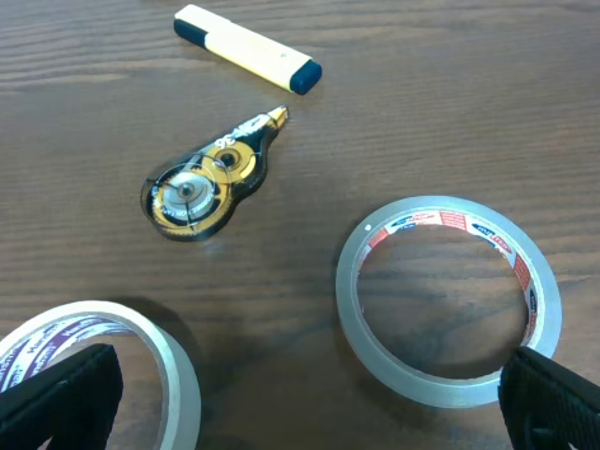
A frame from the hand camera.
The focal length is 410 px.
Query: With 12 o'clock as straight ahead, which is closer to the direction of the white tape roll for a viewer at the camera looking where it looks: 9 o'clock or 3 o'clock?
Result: 9 o'clock
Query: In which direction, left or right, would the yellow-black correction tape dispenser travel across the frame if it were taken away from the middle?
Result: left
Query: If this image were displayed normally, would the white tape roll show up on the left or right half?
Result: left
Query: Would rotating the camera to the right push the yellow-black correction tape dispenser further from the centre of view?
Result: yes
